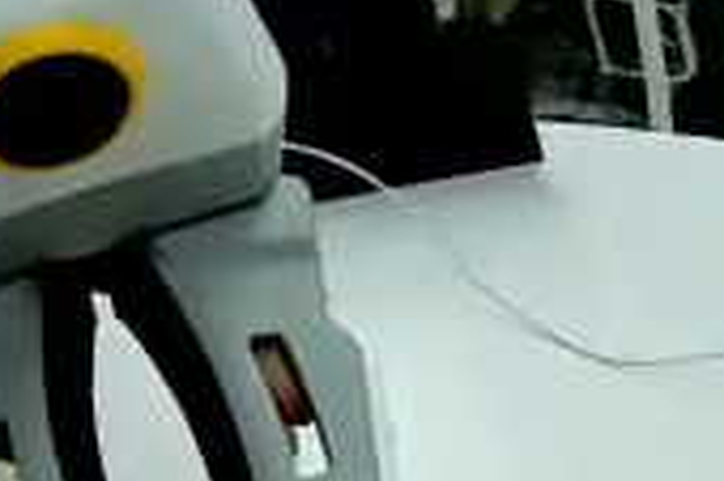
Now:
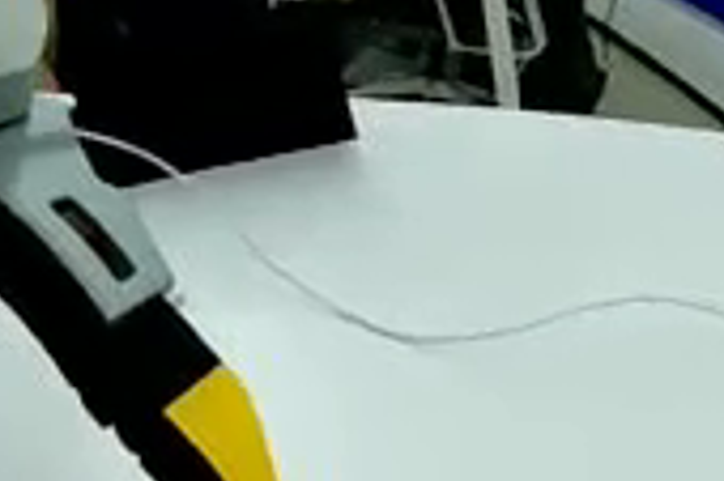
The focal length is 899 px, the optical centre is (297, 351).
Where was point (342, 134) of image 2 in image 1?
[529, 155]
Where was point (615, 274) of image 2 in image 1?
out of view
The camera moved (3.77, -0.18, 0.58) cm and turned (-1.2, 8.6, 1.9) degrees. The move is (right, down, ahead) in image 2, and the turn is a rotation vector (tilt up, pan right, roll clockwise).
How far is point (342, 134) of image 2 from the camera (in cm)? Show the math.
Same point in image 1: (529, 155)
Lens distortion: too large to triangulate
Estimated depth ≈ 67.8 cm
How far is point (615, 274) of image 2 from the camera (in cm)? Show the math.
Same point in image 1: out of view, so can't triangulate
Estimated depth ≈ 55.3 cm
